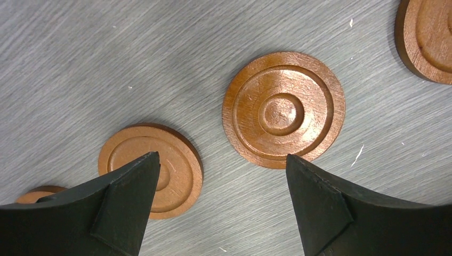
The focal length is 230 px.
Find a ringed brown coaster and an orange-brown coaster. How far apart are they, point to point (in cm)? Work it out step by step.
Ringed brown coaster: pixel (284, 101), depth ≈ 20.8 cm
Orange-brown coaster: pixel (145, 138), depth ≈ 22.5 cm
Offset in the image plane ≈ 13.6 cm
Depth offset = 22.5 − 20.8 = 1.7 cm
Total distance = √(offset in the image plane² + depth offset²) = √(13.6² + 1.7²) = 13.7 cm
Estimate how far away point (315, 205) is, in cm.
10.0
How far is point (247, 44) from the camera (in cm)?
19.8
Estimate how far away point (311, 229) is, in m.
0.105
